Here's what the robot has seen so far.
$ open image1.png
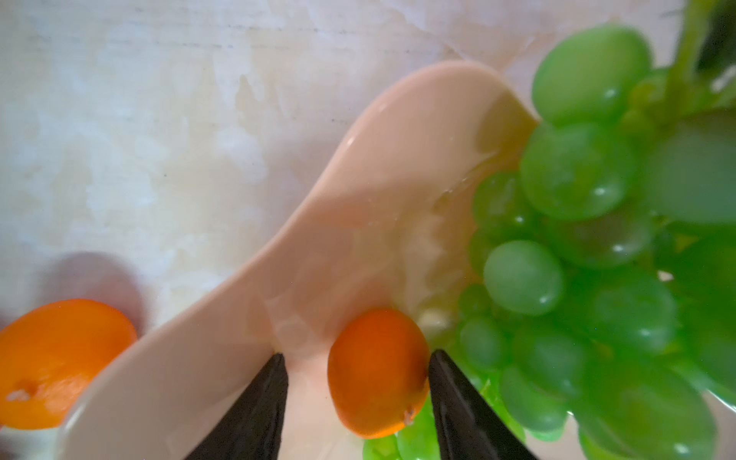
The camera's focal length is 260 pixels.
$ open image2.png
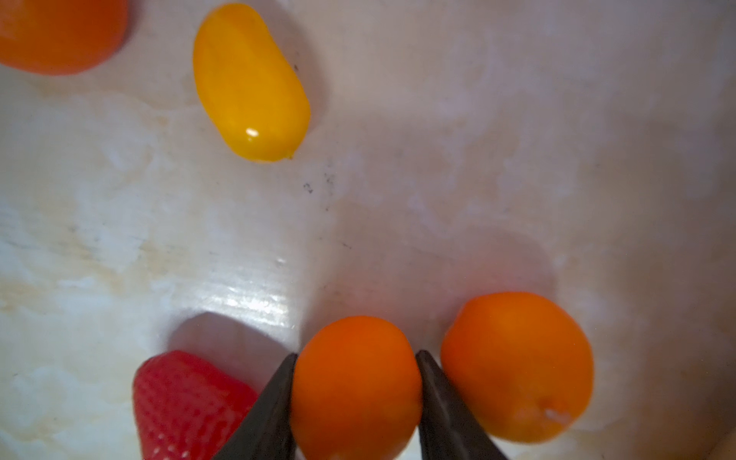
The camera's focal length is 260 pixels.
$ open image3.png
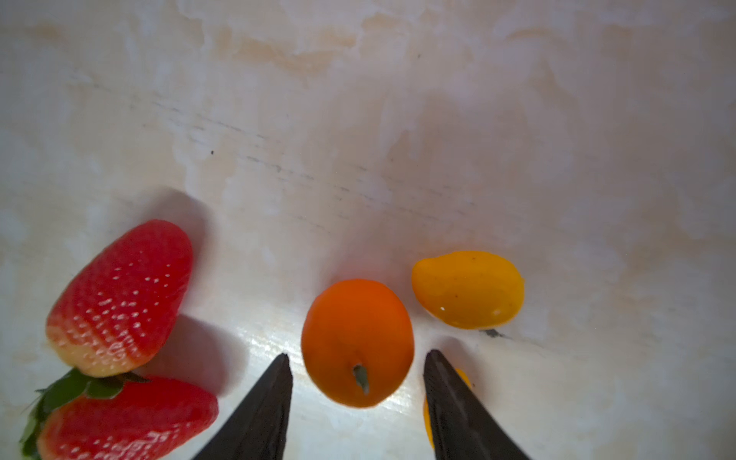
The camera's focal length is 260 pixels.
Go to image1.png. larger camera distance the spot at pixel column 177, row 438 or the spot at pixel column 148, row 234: The spot at pixel column 148, row 234.
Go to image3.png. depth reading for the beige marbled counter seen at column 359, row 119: 10.8 cm.
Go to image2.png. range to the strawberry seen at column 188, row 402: 7.9 cm.
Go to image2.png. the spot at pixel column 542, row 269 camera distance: 9.5 cm.
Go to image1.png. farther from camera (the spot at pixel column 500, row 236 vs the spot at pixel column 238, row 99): The spot at pixel column 238, row 99.
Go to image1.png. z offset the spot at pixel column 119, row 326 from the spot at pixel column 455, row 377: 2.2 cm.
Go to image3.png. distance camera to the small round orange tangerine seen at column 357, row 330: 8.6 cm.
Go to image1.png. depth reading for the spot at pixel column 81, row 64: 10.4 cm.
